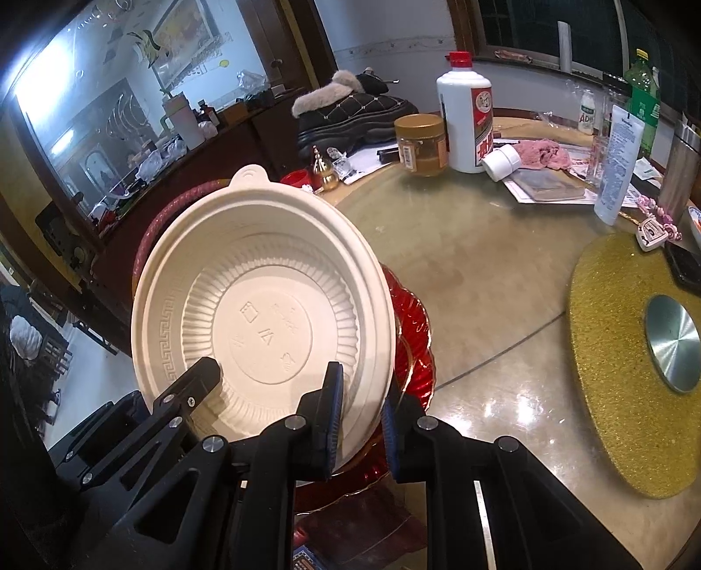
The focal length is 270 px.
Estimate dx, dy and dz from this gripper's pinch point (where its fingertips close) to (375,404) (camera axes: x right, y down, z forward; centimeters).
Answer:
(0.6, 0.3, -3.1)

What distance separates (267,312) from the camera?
152 mm

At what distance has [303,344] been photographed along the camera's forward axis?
0.147 metres

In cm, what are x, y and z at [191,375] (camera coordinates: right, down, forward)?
(-9.1, 4.0, 12.3)

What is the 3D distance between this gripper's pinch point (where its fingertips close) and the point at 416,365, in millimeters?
43

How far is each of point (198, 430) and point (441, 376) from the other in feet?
0.636

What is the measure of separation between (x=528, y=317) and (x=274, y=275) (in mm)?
235

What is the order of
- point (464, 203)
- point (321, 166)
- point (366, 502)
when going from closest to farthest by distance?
1. point (366, 502)
2. point (464, 203)
3. point (321, 166)

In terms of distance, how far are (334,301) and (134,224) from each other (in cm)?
101.7

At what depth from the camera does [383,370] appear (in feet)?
0.328

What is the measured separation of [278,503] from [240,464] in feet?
0.080

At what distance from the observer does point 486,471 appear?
0.062 metres

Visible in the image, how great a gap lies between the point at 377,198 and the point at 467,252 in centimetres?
17.1

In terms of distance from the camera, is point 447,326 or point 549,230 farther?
point 549,230

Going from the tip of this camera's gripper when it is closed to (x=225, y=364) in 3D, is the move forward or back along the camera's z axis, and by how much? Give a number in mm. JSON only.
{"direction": "forward", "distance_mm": 22}

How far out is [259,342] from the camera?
0.495ft

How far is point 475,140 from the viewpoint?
300mm

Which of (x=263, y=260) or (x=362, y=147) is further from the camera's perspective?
(x=362, y=147)

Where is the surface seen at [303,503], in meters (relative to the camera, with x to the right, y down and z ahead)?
(-0.030, 0.111, 0.115)

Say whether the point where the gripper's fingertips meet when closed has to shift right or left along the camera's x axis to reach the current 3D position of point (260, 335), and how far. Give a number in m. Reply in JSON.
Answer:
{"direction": "left", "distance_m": 0.058}

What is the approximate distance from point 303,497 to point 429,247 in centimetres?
28.6

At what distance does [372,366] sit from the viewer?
0.100 meters

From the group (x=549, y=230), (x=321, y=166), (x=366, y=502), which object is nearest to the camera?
(x=366, y=502)

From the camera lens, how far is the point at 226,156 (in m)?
0.927

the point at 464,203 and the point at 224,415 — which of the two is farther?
the point at 464,203

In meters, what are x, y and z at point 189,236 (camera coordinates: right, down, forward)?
(-0.093, -0.036, 0.125)

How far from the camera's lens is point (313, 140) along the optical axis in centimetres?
45.1
